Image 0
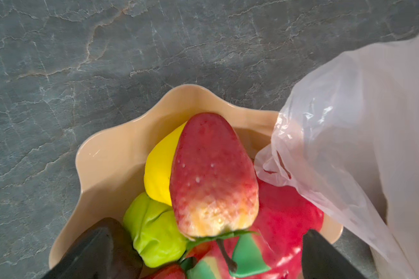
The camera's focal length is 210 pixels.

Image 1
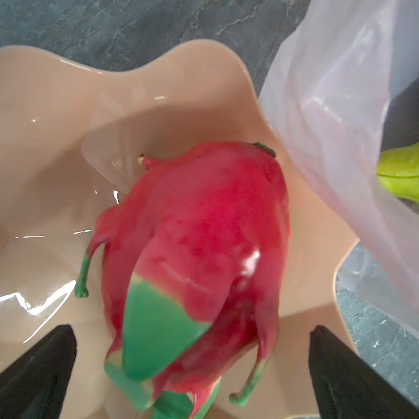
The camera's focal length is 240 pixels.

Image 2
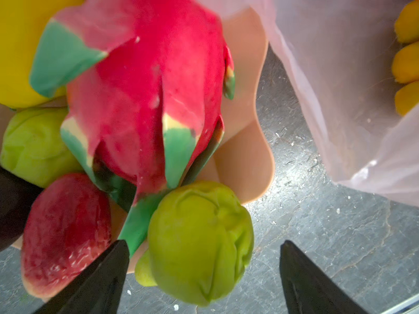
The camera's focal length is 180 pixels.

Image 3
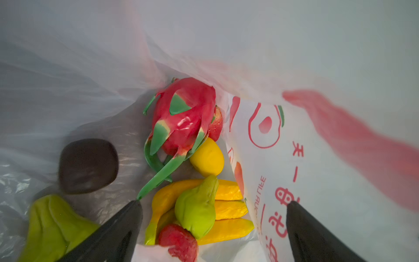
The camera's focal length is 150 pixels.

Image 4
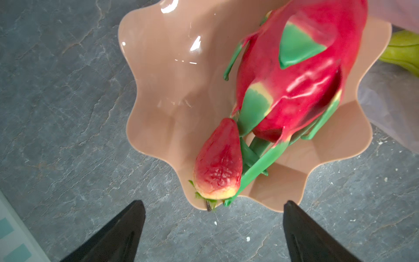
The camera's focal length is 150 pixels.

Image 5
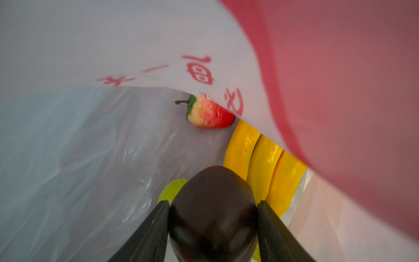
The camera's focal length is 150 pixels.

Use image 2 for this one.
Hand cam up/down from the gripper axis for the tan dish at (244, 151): Up.
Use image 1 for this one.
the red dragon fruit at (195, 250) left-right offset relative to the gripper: Right by 0.1 inches.
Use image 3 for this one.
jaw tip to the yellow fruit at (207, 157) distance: 7.2 inches.
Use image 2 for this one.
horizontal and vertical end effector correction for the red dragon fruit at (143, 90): Left by 0.9 inches and up by 3.0 inches.
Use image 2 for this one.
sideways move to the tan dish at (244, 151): Right by 1.4 inches.
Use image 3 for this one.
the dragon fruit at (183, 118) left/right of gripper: Left.
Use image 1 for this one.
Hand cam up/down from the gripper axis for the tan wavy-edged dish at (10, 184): Up.
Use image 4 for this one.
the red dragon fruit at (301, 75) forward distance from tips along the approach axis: 1.7 inches.
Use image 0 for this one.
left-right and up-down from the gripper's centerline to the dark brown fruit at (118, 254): Left by 2.6 inches and down by 3.1 inches.
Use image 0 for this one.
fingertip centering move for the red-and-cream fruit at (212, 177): Right by 0.2 inches and up by 0.2 inches.
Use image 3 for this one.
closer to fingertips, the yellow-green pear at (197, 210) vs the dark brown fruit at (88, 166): The yellow-green pear.
